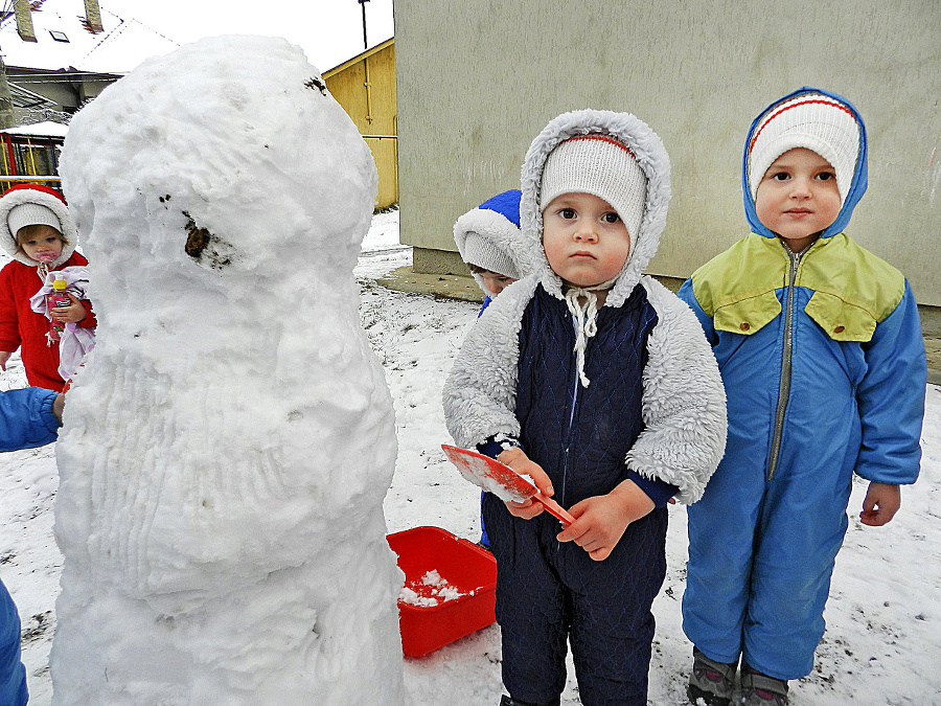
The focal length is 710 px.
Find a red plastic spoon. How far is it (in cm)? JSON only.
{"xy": [501, 480], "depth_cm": 89.8}
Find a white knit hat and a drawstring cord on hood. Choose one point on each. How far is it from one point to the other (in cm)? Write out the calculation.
White knit hat: at (806, 133), depth ~ 105.0 cm
Drawstring cord on hood: at (584, 319), depth ~ 97.4 cm
Offset in the image plane ~ 44.2 cm
Depth offset = 105.0 - 97.4 = 7.6 cm
Distance = sqrt(offset in the image plane**2 + depth offset**2) = sqrt(44.2**2 + 7.6**2) = 44.8 cm
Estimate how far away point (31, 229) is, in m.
1.996
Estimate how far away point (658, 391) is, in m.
0.940
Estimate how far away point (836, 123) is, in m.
1.056
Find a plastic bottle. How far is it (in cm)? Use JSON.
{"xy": [55, 302], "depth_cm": 191.2}
